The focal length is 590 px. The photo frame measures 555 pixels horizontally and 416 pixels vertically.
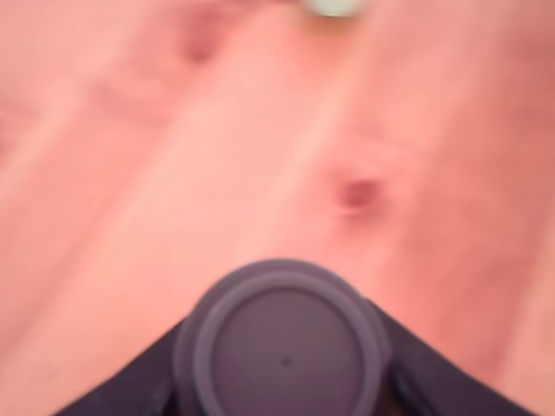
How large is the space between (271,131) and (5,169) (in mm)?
100

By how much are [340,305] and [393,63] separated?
169 mm

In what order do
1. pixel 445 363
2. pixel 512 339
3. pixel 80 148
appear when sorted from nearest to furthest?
pixel 445 363, pixel 512 339, pixel 80 148

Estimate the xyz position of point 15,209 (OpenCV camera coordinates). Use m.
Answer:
(-0.094, 0.001, 0.210)

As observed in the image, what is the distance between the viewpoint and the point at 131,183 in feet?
0.709

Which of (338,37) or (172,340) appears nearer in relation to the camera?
(172,340)

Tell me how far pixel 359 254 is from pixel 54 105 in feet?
0.428

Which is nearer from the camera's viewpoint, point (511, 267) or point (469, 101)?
point (511, 267)

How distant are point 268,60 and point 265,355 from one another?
0.171 m

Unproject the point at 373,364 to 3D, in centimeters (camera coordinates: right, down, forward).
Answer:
(1.5, 2.4, 9.3)

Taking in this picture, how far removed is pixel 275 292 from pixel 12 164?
0.158m

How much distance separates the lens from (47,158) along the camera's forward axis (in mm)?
219

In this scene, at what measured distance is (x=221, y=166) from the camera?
0.220 metres

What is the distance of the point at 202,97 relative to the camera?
23.2 centimetres

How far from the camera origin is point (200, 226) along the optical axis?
21.0 centimetres

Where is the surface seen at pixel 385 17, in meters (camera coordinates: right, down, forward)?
(0.046, -0.081, 0.252)

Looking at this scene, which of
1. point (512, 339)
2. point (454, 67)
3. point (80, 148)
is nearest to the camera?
point (512, 339)

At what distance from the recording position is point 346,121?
230mm

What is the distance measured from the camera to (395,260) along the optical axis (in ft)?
0.682

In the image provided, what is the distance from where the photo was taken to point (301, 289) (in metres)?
0.097

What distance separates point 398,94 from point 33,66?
5.80 inches

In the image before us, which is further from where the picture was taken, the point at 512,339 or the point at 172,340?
the point at 512,339

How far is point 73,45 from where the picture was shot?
0.240 metres
